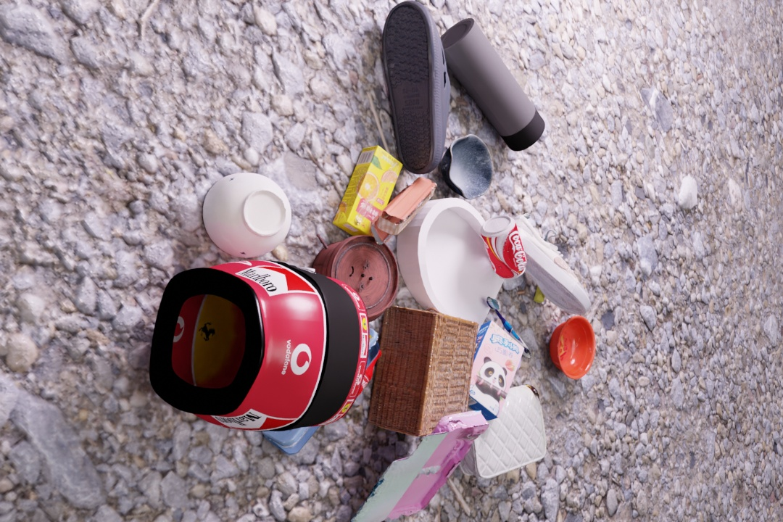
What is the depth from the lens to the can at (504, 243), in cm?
117.6
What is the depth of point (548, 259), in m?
1.238
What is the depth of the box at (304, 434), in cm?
93.6
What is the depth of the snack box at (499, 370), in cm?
115.8
